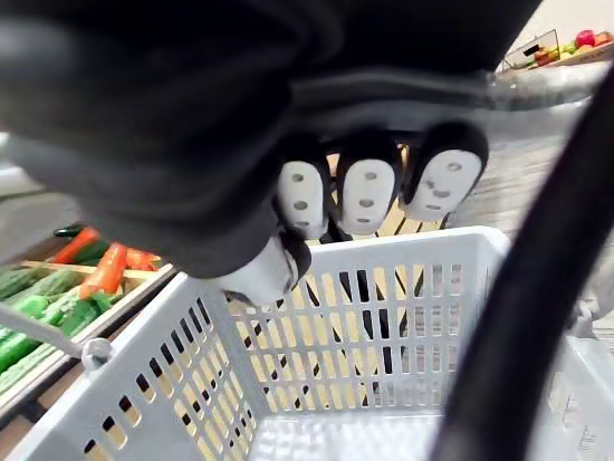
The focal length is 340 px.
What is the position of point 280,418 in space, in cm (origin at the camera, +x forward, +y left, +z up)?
(33.7, 2.7, -19.1)

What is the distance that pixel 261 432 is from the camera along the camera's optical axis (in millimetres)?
328

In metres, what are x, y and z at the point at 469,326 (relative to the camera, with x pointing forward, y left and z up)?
(0.256, -0.124, -0.073)

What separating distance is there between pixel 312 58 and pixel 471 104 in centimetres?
3.6

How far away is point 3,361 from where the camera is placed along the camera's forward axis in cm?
57.3

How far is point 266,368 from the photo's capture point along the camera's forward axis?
0.325 meters

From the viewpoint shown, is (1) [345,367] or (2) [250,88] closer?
(2) [250,88]

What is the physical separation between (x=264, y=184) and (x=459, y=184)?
48 mm

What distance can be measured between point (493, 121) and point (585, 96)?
0.017 metres

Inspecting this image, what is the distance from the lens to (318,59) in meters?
0.064

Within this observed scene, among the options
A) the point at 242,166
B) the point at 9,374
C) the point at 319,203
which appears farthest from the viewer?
the point at 9,374

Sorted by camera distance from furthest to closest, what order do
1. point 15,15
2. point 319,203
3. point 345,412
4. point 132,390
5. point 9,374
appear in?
point 9,374
point 345,412
point 132,390
point 319,203
point 15,15

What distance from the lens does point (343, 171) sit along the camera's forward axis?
0.083 m

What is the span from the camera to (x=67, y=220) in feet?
0.305

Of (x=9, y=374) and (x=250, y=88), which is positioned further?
(x=9, y=374)

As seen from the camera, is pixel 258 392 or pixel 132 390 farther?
pixel 258 392

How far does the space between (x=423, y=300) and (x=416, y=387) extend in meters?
0.091

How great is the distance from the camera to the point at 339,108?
74mm

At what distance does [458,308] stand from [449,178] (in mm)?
214

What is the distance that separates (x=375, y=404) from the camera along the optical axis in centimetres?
31.9

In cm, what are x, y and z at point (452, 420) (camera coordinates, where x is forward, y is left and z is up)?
(6.1, -2.7, -3.5)

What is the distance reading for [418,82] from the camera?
69 mm

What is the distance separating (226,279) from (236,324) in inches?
9.62
